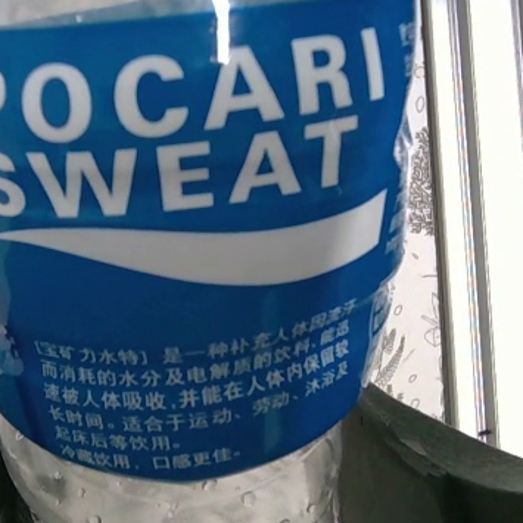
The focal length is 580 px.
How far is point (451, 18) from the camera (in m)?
0.290
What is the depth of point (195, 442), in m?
0.072
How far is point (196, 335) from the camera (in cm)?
6.7
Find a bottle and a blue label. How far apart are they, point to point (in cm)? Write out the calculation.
Bottle: at (152, 124), depth ~ 5.8 cm
Blue label: at (164, 198), depth ~ 6.1 cm
Offset in the image plane ~ 0.7 cm
Depth offset = 6.1 - 5.8 = 0.3 cm
Distance = sqrt(offset in the image plane**2 + depth offset**2) = sqrt(0.7**2 + 0.3**2) = 0.8 cm
